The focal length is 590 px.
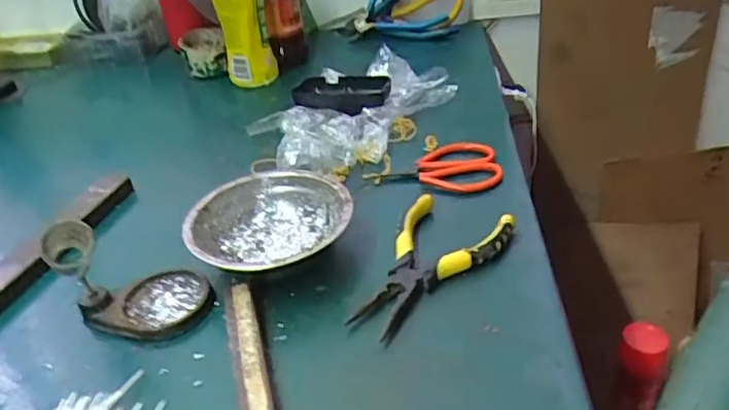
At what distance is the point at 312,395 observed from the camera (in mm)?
358

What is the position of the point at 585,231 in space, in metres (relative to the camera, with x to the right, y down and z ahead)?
(0.339, 0.040, 0.899)

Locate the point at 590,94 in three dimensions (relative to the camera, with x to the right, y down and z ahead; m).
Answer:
(0.325, -0.159, 0.844)

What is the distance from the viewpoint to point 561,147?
36.50 inches

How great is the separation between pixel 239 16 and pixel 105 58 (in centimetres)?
25.4

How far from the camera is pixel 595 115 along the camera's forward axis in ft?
2.946

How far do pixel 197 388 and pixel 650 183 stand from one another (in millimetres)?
738

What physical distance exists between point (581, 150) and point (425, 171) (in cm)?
52.9

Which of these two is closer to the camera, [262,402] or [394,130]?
[262,402]

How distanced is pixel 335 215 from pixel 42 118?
2.229 ft

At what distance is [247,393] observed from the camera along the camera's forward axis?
348mm

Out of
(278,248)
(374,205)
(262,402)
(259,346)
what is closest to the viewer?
(262,402)

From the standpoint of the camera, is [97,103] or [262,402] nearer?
[262,402]

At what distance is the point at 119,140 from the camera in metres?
0.937

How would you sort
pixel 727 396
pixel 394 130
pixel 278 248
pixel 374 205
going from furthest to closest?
pixel 394 130, pixel 374 205, pixel 278 248, pixel 727 396

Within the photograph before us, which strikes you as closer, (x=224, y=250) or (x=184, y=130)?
(x=224, y=250)

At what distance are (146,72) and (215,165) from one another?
193mm

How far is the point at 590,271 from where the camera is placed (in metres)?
0.887

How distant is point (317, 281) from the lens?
44.2 cm

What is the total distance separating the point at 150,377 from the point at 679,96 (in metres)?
0.904

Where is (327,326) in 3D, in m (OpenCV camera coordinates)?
(-0.025, 0.083, 0.402)

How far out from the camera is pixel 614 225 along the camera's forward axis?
910mm

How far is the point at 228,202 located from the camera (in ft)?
1.590
